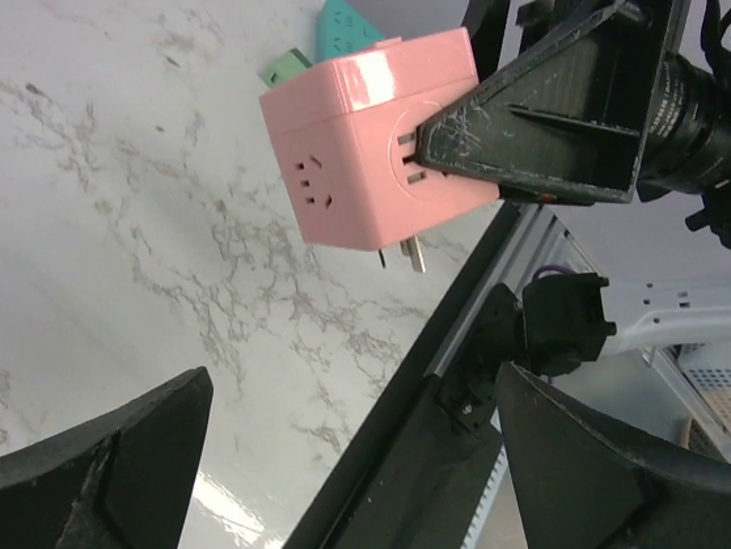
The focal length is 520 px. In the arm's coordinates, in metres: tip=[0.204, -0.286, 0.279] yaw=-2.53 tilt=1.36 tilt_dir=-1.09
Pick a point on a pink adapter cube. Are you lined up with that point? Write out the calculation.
Pink adapter cube: pixel (342, 121)
Spot straight below the gripper: (156, 483)
Gap right in the image ≈ -0.017 m, after correcting for the viewing angle (in raw pixels, the point is right of the landing spot)
Gap up in the image ≈ 0.071 m
Image right, in the arm's axes = (cos(yaw), sin(yaw)) = (cos(-2.53), sin(-2.53)) = (-0.819, -0.574)
Image up, in the arm's axes = (-sin(yaw), cos(yaw)) = (0.574, -0.819)
Move = gap right × image right + gap up × image up = -0.017 × (-0.819, -0.574) + 0.071 × (0.574, -0.819) = (0.055, -0.048) m
Target = tip + move = (0.204, -0.286) + (0.055, -0.048) = (0.259, -0.334) m
Distance to move = √(0.055² + (-0.048)²) = 0.073 m
Lined up (within 0.02 m)? 0.073 ≥ 0.02, so no
